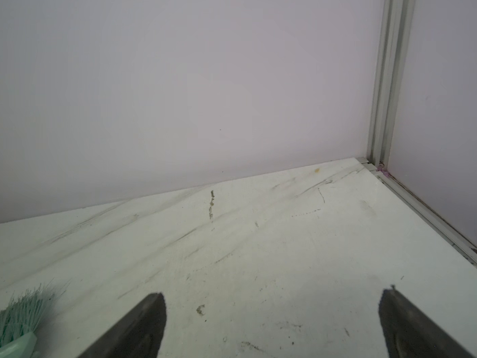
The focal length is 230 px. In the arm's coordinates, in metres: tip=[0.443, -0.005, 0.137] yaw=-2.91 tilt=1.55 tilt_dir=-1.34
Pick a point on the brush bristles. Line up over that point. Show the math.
Brush bristles: pixel (1, 323)
Spot straight below the gripper: below the image
Gap right in the image ≈ -0.260 m
Gap up in the image ≈ 0.070 m
Image right, in the arm's axes = (cos(yaw), sin(yaw)) = (cos(-2.91), sin(-2.91)) = (-0.973, -0.230)
Image up, in the arm's axes = (-sin(yaw), cos(yaw)) = (0.230, -0.973)
Move = gap right × image right + gap up × image up = -0.260 × (-0.973, -0.230) + 0.070 × (0.230, -0.973) = (0.269, -0.008) m
Goal = tip + move = (0.443, -0.005) + (0.269, -0.008) = (0.712, -0.013) m
Distance to move = √(0.269² + (-0.008)²) = 0.269 m
Lined up before moving (within 0.02 m)? 0.269 ≥ 0.02, so no
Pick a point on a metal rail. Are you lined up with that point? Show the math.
Metal rail: pixel (476, 257)
Spot straight below the gripper: below the image
Gap right in the image ≈ 0.225 m
Gap up in the image ≈ 0.123 m
Image right, in the arm's axes = (cos(yaw), sin(yaw)) = (cos(-2.91), sin(-2.91)) = (-0.973, -0.230)
Image up, in the arm's axes = (-sin(yaw), cos(yaw)) = (0.230, -0.973)
Move = gap right × image right + gap up × image up = 0.225 × (-0.973, -0.230) + 0.123 × (0.230, -0.973) = (-0.191, -0.171) m
Goal = tip + move = (0.443, -0.005) + (-0.191, -0.171) = (0.252, -0.176) m
Distance to move = √((-0.191)² + (-0.171)²) = 0.256 m
Lined up (within 0.02 m)? 0.256 ≥ 0.02, so no
